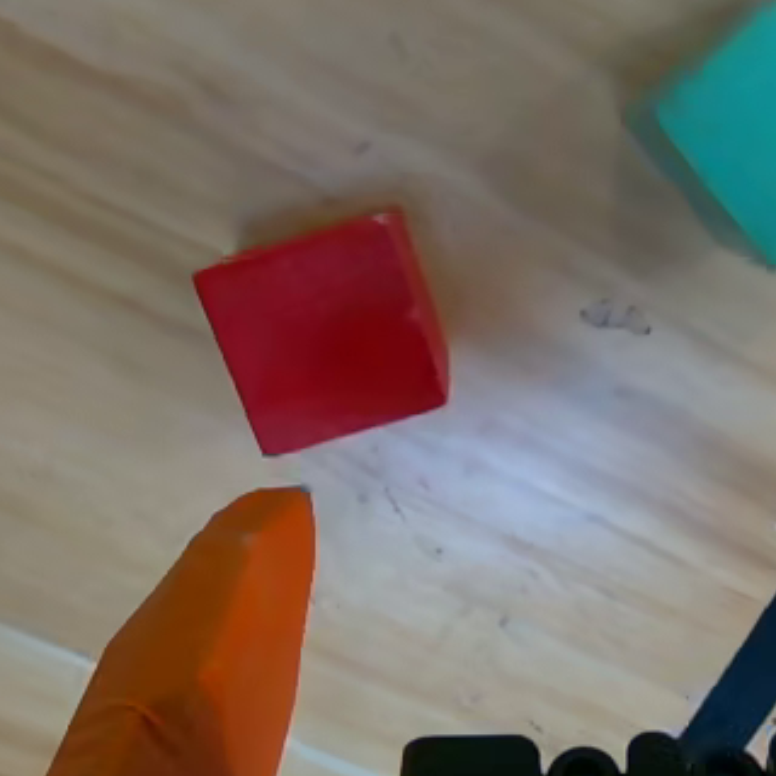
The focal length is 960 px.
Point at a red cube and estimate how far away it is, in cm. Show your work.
Pixel: (326, 331)
Endpoints: (296, 240), (358, 429)
Size in pixels = sqrt((358 - 296)**2 + (429 - 240)**2) = 199 px
Physical size ~ 3.9 cm
Distance = focal length * physical size / size in pixels = 960 * 3.9 / 199 = 18.8 cm
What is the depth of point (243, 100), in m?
0.212
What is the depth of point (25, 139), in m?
0.211
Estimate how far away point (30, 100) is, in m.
0.208
